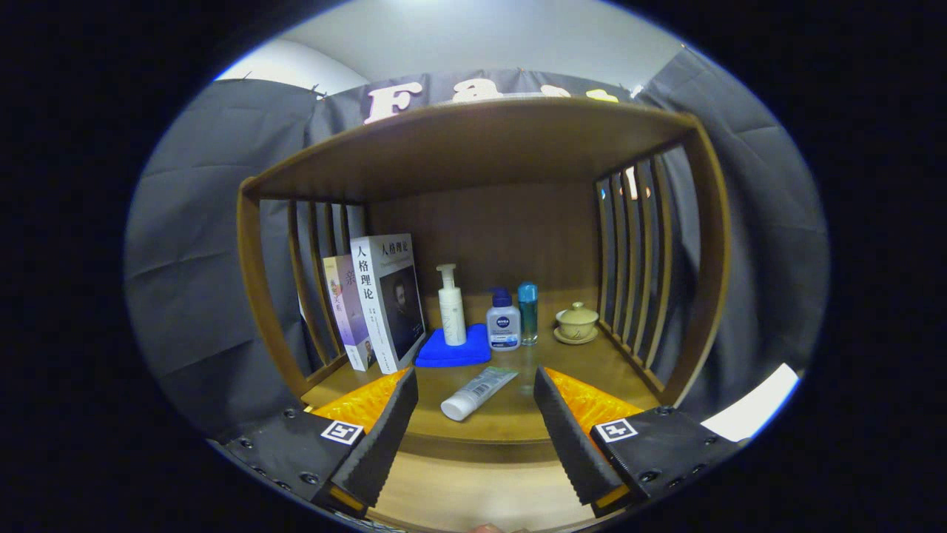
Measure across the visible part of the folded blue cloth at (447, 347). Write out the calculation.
Physical span ≈ 12.7 cm
Edges: (419, 351), (487, 342)
Span in the image = √((487 - 419)² + (351 - 342)²) = 69 px
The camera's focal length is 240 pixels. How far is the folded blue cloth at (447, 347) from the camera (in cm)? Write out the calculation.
Depth = focal length × physical span / span in the image = 240 × 12.7 / 69 = 44.2 cm
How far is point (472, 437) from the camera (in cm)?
22.5
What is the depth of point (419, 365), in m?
0.398
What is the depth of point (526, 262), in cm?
51.8
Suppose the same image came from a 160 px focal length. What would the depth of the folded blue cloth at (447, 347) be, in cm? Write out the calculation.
Depth = focal length × physical span / span in the image = 160 × 12.7 / 69 = 29.4 cm
